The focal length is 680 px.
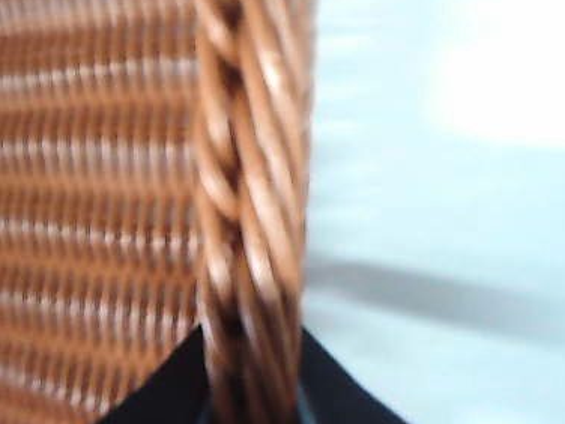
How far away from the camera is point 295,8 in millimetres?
93

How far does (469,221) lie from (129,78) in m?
0.093

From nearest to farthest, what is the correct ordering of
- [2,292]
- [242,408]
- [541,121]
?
[242,408] < [541,121] < [2,292]

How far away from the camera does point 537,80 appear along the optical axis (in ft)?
0.531

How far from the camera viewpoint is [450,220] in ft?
0.558

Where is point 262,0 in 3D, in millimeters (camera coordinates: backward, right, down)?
(-92, -3, -29)

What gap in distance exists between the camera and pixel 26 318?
7.69 inches

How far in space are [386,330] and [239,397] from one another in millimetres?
90

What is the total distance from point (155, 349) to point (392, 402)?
0.062 m

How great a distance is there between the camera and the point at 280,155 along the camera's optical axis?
0.301 ft

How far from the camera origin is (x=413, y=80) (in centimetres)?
17.4

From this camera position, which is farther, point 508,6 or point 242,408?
point 508,6

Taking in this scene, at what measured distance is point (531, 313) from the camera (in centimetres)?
16.3

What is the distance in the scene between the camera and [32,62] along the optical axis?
7.48 inches

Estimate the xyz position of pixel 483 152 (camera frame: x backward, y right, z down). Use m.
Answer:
(-0.167, 0.049, -0.014)

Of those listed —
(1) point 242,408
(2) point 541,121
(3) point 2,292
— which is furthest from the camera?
(3) point 2,292

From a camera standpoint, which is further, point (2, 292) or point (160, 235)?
point (2, 292)

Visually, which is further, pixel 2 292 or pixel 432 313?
pixel 2 292

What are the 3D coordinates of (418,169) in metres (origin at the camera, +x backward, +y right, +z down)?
(-0.173, 0.034, -0.011)

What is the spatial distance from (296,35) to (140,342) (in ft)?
0.352

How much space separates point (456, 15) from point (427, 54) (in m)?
0.011

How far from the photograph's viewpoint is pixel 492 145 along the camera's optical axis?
0.545 ft
